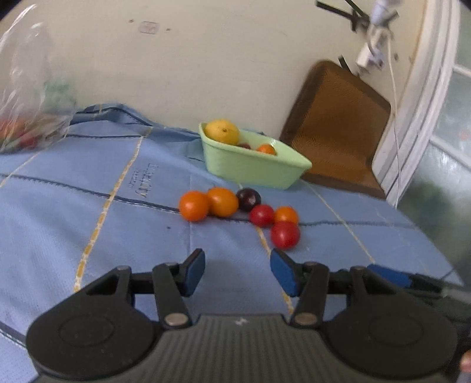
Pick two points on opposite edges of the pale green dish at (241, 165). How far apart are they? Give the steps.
Physical span ≈ 15.5 cm
Opposite edges: (203, 149), (308, 169)
Apparent span = √((308 - 203)² + (169 - 149)²) = 107 px
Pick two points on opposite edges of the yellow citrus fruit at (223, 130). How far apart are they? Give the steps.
Physical span ≈ 6.1 cm
Opposite edges: (205, 126), (239, 135)
Apparent span = √((239 - 205)² + (135 - 126)²) = 35 px
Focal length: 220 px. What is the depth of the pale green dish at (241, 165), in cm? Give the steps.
Depth = focal length · physical span / apparent span = 220 · 15.5 / 107 = 31.9 cm
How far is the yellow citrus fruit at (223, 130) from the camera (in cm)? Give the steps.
Depth = focal length · physical span / apparent span = 220 · 6.1 / 35 = 38.3 cm
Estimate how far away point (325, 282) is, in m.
0.08
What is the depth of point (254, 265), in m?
0.18
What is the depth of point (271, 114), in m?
0.47
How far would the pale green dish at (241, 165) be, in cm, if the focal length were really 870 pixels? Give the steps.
Depth = focal length · physical span / apparent span = 870 · 15.5 / 107 = 126.0 cm
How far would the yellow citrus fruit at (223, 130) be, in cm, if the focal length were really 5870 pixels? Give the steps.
Depth = focal length · physical span / apparent span = 5870 · 6.1 / 35 = 1023.1 cm
